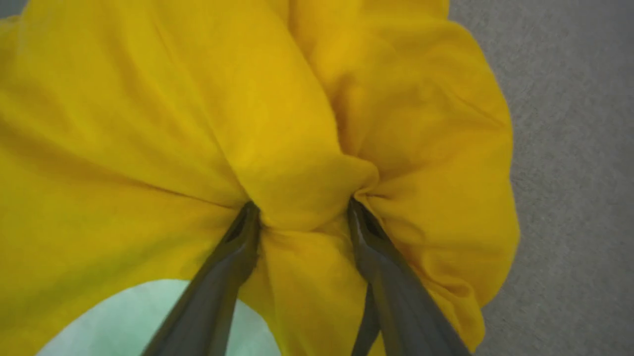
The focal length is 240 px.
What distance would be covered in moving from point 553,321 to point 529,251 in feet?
0.114

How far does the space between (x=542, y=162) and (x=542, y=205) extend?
2.2 cm

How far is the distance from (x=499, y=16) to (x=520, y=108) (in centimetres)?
5.5

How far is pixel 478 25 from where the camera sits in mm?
126

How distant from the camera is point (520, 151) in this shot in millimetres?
116

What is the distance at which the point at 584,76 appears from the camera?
13.0 cm

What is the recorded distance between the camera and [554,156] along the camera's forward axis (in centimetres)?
11.8

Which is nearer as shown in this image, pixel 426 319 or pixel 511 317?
pixel 426 319

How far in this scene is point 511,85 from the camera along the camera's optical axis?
122 millimetres

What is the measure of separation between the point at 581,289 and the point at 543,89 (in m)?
0.102

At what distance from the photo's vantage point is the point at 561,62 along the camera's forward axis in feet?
0.425

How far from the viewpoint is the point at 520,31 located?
5.09 inches

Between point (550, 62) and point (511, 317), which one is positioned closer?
point (511, 317)

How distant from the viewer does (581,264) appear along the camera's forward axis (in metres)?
0.111

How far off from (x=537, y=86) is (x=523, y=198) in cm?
6.2

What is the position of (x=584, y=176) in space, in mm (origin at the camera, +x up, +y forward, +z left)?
(-2, 119, -139)

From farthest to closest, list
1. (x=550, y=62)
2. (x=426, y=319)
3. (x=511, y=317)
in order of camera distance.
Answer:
(x=550, y=62)
(x=511, y=317)
(x=426, y=319)

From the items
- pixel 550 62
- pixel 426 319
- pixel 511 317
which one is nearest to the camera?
pixel 426 319

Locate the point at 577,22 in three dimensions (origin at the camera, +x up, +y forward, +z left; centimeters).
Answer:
(9.4, 13.9, -16.4)

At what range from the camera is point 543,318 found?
10.6 centimetres

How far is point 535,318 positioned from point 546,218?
47 millimetres

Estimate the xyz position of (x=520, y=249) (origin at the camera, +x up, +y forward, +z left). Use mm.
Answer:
(-36, 109, -95)
